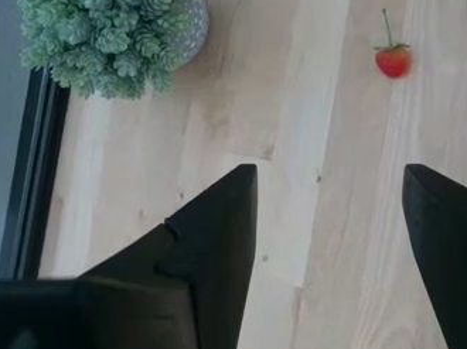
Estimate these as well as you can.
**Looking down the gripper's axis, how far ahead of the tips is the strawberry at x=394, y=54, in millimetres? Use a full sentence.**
Moving straight along its axis, the tool tip reaches the level of the strawberry at x=394, y=54 after 253 millimetres.

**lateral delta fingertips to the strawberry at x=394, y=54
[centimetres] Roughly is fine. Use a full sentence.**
To line the gripper up with the strawberry at x=394, y=54, it needs to move 7 centimetres to the right.

